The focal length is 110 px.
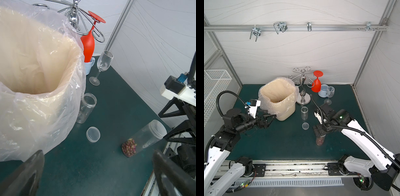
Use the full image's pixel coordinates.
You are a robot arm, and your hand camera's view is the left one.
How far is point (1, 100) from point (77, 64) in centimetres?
13.3

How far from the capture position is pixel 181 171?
0.233 ft

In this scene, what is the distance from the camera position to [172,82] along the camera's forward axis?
249 mm

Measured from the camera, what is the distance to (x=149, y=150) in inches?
19.99

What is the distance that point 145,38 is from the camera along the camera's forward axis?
2.357 feet

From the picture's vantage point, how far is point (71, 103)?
0.173 meters

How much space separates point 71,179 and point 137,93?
0.698m

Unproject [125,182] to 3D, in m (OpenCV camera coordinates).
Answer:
(0.094, 0.267, 0.380)

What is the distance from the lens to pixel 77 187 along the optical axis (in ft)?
1.034

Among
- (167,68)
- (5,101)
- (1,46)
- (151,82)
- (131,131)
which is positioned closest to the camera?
(5,101)

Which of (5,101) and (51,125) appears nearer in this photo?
(5,101)

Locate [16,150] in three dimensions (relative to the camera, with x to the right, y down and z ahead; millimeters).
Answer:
(-102, 61, 139)

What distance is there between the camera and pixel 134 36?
0.765 metres

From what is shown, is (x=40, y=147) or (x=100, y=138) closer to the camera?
(x=40, y=147)

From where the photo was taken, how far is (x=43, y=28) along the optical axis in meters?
0.227

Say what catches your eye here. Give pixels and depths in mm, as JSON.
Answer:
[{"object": "tea", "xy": [129, 147], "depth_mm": 422}, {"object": "tall jar", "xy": [144, 137], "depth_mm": 369}]

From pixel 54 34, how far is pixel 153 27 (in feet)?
2.244

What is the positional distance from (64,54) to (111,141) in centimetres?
35.0
